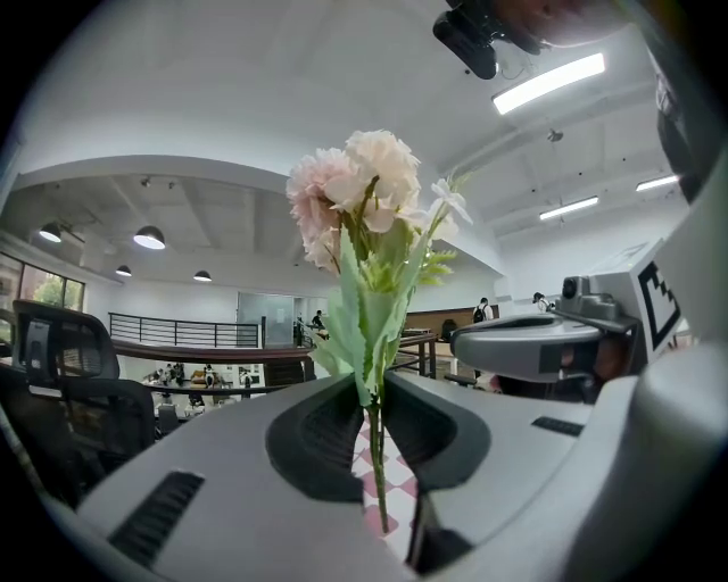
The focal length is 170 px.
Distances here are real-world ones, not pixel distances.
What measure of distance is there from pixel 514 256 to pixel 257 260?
27.006 ft

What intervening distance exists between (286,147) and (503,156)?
301.8cm

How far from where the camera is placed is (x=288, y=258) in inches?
242.94

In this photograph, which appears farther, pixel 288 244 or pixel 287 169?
pixel 288 244

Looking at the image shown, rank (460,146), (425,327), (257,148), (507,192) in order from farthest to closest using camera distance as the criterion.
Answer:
1. (425,327)
2. (507,192)
3. (460,146)
4. (257,148)

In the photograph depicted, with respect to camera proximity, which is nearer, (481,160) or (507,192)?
(481,160)

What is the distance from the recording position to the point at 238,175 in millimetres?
968

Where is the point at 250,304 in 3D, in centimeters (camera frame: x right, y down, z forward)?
(-461.9, 59.9, 616.3)

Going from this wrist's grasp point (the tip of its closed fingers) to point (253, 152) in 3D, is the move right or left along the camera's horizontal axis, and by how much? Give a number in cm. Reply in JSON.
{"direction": "left", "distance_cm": 84.9}

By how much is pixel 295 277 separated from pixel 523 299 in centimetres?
759.7

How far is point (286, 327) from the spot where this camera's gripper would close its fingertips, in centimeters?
776.1

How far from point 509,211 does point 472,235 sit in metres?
1.62

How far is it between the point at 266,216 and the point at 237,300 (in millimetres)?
3706

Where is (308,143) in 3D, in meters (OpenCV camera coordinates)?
(-0.516, -1.330, 1.244)

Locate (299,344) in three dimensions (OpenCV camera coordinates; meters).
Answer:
(-2.617, 2.227, 6.414)

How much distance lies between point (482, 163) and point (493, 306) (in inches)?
147.55

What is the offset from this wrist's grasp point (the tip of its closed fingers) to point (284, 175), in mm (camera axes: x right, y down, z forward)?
(-603, -897, 956)

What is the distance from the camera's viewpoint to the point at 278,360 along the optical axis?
0.91 meters

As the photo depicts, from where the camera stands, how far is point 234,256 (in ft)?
17.05

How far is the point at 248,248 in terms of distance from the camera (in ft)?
16.64

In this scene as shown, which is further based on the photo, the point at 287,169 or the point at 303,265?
the point at 303,265

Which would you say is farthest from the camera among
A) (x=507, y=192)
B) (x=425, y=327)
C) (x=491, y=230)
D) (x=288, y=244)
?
(x=425, y=327)

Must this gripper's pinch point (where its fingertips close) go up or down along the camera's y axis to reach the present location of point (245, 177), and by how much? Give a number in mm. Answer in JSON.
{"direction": "up", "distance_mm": 898}

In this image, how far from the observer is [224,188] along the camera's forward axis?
2.53 meters

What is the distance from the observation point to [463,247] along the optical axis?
2.51 m

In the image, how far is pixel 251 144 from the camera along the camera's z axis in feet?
3.10

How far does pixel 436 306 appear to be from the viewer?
5.70m
